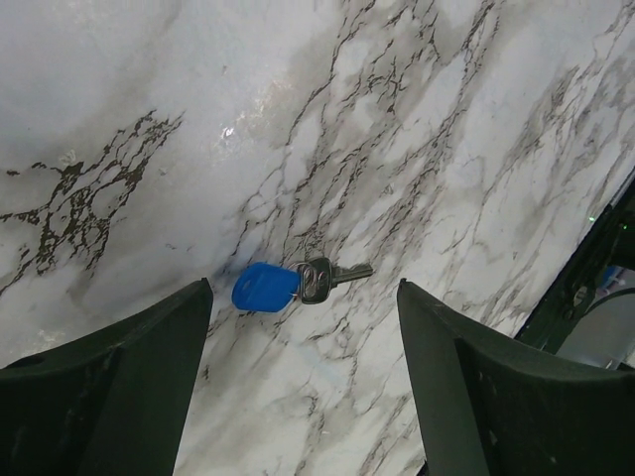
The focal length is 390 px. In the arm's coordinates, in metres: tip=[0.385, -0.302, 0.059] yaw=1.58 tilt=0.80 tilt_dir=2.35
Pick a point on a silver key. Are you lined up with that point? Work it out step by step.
Silver key: pixel (320, 277)
Going straight down, the gripper lands at: (271, 270)
Gap right in the picture: about 0.035 m
Gap up in the picture: about -0.017 m
Picture right, in the arm's axes = (cos(yaw), sin(yaw)) = (cos(1.58), sin(1.58)) = (-0.009, 1.000)
Picture up, in the arm's axes = (-sin(yaw), cos(yaw)) = (-1.000, -0.009)
Move = gap right * picture right + gap up * picture up = 0.035 * (-0.009, 1.000) + (-0.017) * (-1.000, -0.009) = (0.017, 0.035) m
Goal = tip + move = (0.385, -0.302) + (0.017, 0.035) = (0.402, -0.267) m
Length of the move = sqrt(0.017^2 + 0.035^2) = 0.039 m
Lined up (within 0.02 m)? 0.039 >= 0.02, so no
